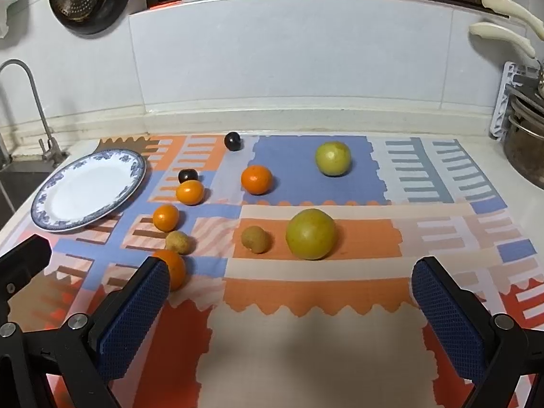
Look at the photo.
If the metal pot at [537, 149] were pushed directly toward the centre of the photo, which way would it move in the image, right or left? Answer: left
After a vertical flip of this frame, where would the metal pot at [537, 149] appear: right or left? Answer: right
